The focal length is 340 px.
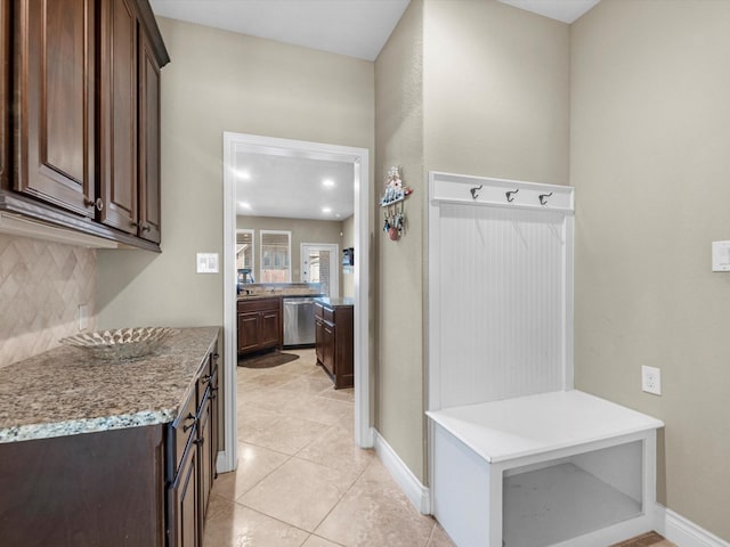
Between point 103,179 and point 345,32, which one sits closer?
point 103,179

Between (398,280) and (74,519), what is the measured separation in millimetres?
1626

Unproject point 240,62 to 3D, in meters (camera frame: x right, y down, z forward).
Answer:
(-0.80, -1.35, 2.20)

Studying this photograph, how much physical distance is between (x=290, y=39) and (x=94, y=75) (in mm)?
1426

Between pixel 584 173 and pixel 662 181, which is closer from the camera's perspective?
pixel 662 181

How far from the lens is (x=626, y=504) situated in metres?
1.66

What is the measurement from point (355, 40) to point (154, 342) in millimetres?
2161

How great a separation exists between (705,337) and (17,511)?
2.39 metres

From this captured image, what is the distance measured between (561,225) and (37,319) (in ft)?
8.86

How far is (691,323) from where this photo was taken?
60.0 inches

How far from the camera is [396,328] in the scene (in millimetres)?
2090

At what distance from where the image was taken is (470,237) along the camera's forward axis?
188cm

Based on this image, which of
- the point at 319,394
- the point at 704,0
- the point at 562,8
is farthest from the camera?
the point at 319,394

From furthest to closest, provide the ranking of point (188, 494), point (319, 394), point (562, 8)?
point (319, 394) > point (562, 8) > point (188, 494)

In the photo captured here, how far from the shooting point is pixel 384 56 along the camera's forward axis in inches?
90.2

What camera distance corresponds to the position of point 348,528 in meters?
1.68

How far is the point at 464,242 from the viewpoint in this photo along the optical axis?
6.15 ft

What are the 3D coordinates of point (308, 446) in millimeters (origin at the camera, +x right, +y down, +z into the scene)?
(-407, 1245, 2475)

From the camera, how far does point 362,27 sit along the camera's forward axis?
214 centimetres

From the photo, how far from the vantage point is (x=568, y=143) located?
2.11 meters

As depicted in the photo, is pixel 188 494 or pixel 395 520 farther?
pixel 395 520

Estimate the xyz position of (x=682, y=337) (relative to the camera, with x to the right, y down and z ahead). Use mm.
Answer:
(1440, 292, 1557)

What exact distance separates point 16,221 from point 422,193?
1.55 m
